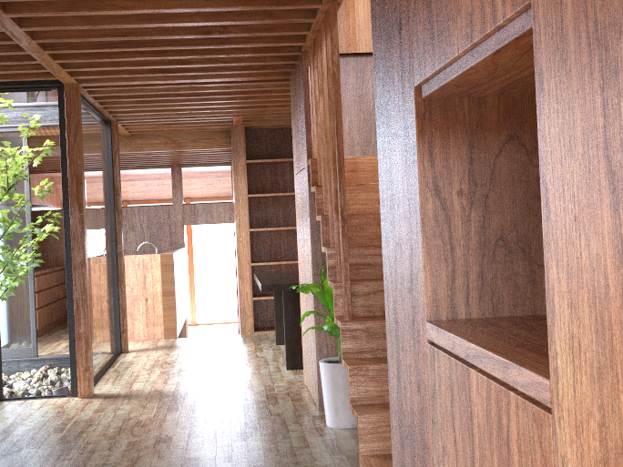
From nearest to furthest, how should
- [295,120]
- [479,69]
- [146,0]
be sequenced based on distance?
[479,69] → [146,0] → [295,120]

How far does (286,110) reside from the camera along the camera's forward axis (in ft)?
25.9

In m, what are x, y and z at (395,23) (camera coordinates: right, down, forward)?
(0.25, -0.63, 2.40)

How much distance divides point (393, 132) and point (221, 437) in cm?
267

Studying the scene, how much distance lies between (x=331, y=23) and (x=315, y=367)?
2.27 metres

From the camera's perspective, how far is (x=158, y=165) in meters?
11.2

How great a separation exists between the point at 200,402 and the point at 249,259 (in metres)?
3.45

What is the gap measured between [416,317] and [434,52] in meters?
0.76

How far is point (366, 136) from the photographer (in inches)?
243

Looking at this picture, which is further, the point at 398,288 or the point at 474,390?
the point at 398,288

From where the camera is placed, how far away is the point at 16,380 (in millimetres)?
7292

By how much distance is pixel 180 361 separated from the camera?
286 inches

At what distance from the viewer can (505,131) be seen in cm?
225

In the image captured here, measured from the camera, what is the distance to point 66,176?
231 inches

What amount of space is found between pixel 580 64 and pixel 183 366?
617cm

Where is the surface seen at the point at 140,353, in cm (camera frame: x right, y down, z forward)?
(-167, 117, 784)

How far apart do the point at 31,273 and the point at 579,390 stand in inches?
287

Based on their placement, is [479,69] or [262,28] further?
[262,28]

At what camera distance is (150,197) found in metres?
11.3

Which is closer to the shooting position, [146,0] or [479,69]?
[479,69]

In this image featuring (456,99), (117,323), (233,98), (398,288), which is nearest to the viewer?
(456,99)

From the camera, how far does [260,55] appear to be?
17.0 feet

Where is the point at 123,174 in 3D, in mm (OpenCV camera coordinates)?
(-2644, -832, 11241)
